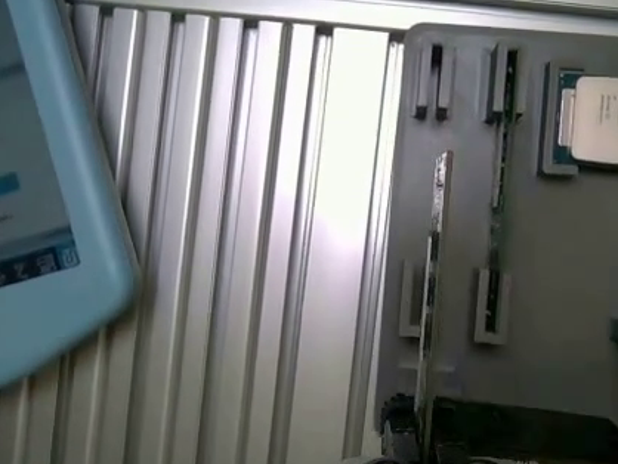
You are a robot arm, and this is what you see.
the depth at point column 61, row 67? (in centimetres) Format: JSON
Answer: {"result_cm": 28.7}
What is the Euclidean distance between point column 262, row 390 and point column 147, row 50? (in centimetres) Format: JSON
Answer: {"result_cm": 19.2}
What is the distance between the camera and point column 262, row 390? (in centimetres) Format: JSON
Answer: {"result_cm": 31.2}
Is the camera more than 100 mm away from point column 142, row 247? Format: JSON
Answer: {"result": true}
